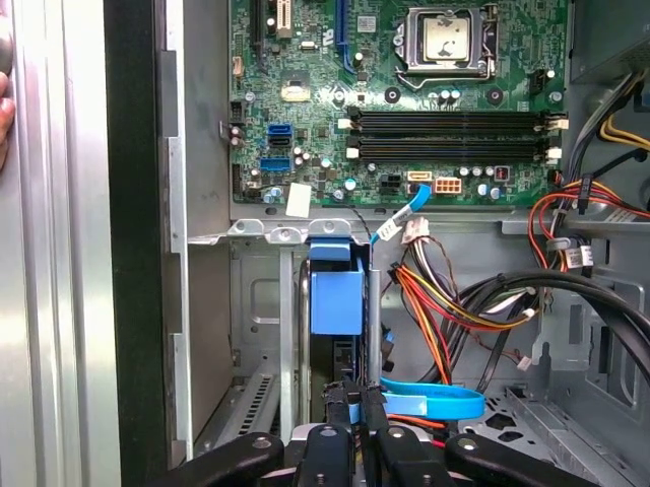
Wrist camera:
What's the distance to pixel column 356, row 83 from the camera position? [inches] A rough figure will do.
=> Maybe 12 in.
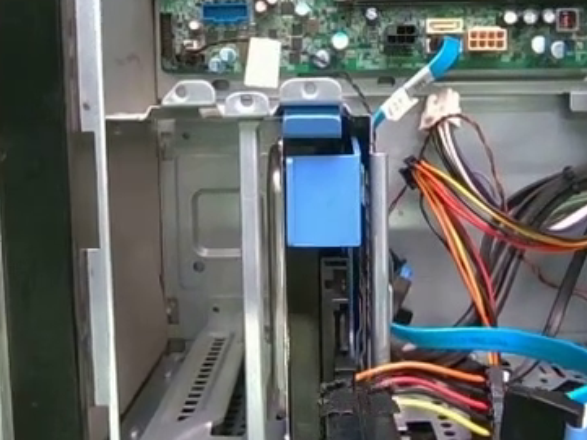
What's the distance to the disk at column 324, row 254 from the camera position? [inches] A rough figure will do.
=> Maybe 8 in.
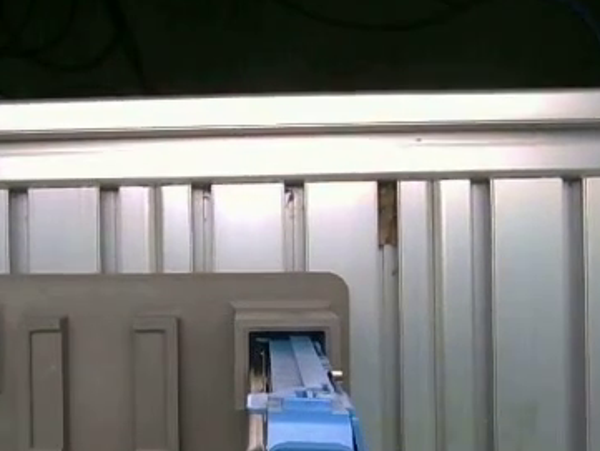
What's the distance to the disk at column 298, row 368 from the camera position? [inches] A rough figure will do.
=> Maybe 7 in.
